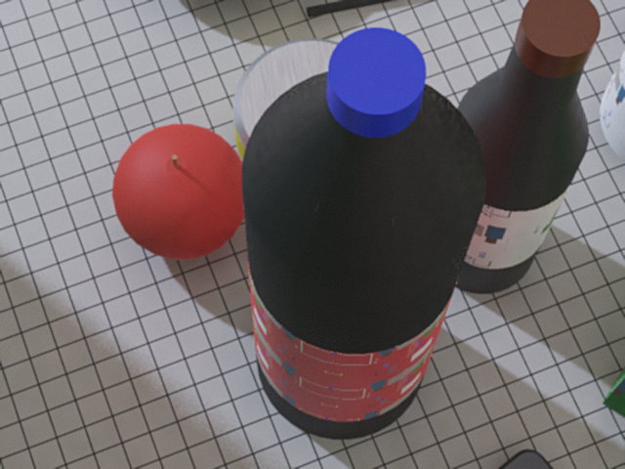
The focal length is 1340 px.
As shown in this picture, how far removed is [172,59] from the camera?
75.8cm

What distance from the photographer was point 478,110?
571mm

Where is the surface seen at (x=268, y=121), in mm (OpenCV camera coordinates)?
(-16, -40, 474)

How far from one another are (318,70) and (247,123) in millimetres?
49

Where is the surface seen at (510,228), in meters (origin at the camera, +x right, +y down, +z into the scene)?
(0.092, -0.003, 0.621)

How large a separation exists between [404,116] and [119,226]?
341mm

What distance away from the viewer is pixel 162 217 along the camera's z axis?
2.172 feet

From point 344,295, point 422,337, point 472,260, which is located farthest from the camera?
point 472,260

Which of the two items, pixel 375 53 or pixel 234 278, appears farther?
pixel 234 278

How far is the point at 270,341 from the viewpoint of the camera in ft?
1.894

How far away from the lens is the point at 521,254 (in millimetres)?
661

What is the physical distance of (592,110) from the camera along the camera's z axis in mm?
751

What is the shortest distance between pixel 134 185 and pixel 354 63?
0.279m

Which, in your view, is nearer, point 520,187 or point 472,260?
point 520,187

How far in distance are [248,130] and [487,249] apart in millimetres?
145

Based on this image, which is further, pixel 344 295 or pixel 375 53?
pixel 344 295

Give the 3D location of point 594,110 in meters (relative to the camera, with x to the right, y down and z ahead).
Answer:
(0.158, -0.069, 0.751)

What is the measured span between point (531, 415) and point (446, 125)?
27.7 cm

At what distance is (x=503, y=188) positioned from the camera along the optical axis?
58.2cm

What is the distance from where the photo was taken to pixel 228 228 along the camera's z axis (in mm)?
678

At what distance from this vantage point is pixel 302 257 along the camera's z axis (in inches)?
18.15

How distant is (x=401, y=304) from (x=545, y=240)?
255 millimetres

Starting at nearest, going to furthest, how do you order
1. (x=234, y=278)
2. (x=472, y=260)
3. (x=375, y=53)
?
(x=375, y=53) → (x=472, y=260) → (x=234, y=278)
